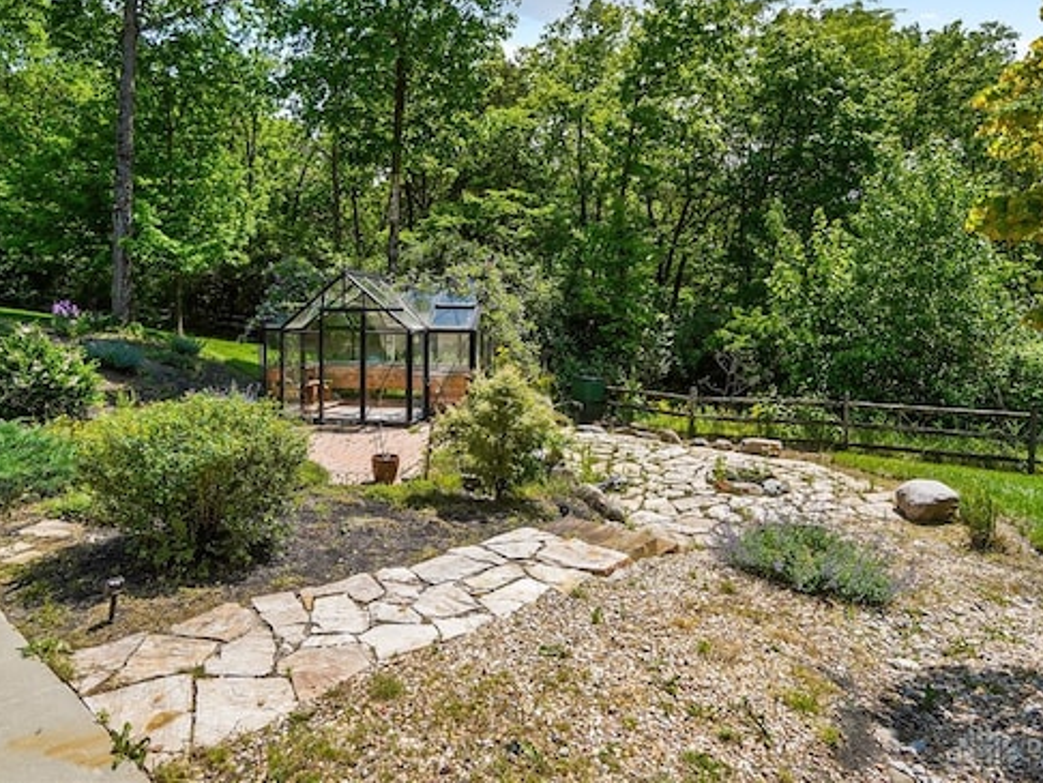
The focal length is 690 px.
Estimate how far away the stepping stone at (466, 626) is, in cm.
410.9
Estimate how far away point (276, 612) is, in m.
4.13
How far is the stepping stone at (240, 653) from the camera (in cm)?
355.7
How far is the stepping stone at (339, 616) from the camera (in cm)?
408.6
